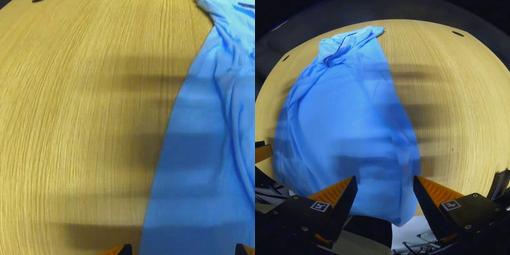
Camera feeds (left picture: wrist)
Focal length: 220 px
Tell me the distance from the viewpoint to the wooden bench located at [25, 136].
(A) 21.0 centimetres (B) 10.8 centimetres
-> (A)
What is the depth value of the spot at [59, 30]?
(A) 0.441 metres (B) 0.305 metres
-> (B)
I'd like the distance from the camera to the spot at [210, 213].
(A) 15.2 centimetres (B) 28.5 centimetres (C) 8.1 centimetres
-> (A)
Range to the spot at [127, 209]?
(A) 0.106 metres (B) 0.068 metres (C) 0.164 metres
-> (C)
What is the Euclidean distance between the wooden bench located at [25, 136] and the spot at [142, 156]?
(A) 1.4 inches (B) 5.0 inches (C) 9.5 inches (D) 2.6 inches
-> (B)
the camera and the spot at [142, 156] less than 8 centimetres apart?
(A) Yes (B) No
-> (B)
